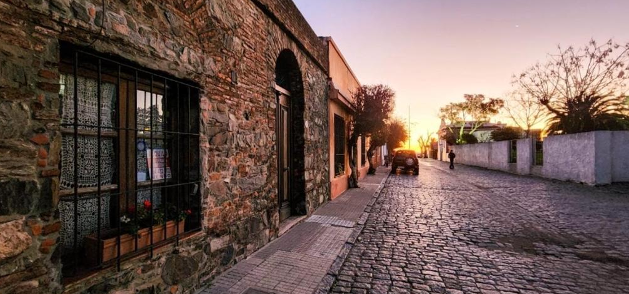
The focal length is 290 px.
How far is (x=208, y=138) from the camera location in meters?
3.52

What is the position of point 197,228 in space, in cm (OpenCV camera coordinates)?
(-138, 97, 340)

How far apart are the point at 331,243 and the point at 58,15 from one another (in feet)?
14.4

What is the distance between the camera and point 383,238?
17.1 feet

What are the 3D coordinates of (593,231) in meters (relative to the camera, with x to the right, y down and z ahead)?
(5.33, 1.61, 5.37)

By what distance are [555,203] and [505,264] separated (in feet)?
19.9

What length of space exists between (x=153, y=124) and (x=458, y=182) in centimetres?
1380

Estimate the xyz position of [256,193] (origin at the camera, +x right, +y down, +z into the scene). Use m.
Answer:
(-0.91, 0.73, 4.52)

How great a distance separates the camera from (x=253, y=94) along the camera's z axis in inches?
176

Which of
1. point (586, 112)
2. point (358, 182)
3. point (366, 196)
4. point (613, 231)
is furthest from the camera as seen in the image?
point (586, 112)

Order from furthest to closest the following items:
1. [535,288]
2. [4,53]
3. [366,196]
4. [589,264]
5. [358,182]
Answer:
1. [358,182]
2. [366,196]
3. [589,264]
4. [535,288]
5. [4,53]

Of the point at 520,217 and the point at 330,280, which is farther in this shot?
the point at 520,217

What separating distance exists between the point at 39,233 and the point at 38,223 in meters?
0.07

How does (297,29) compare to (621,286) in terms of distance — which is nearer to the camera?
(621,286)

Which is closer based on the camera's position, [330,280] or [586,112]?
[330,280]

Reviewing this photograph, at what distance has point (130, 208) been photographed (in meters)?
2.82

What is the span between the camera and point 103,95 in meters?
2.64

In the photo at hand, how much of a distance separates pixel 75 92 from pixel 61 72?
26 centimetres

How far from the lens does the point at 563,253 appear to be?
431 cm

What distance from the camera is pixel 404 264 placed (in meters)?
4.01

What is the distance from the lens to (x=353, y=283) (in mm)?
3532

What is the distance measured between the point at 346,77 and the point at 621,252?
9098 millimetres

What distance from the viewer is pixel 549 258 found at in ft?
13.6
